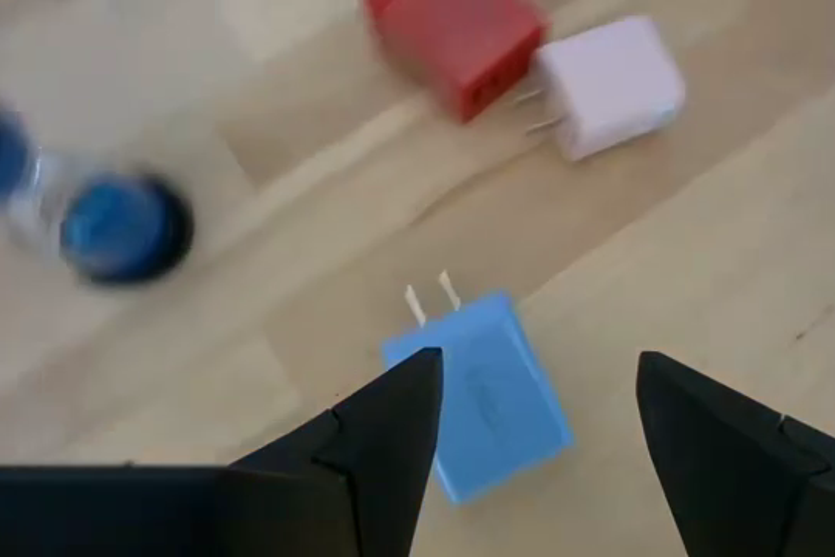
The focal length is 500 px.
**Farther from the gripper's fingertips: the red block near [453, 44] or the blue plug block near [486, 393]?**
The red block.

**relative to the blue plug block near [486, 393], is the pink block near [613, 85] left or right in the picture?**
Right.

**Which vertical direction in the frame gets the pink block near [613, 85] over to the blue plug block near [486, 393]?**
Down.

